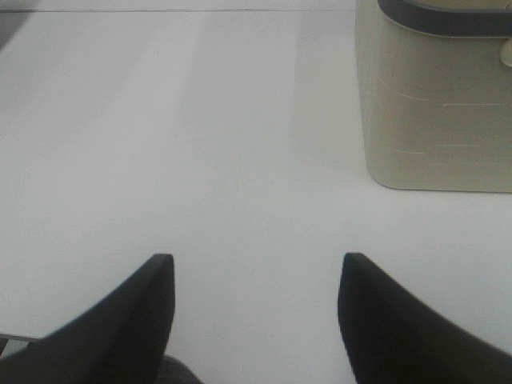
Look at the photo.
Query: How much should the hand move in the plane normal to the approach direction to point right at the beige bin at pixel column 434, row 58? (in cm) No need to be exact.
Result: 13 centimeters right, 5 centimeters up
Query: Forward distance along the tool axis, fingertips to the beige bin? (in cm) No need to be exact.
Result: around 20 centimeters
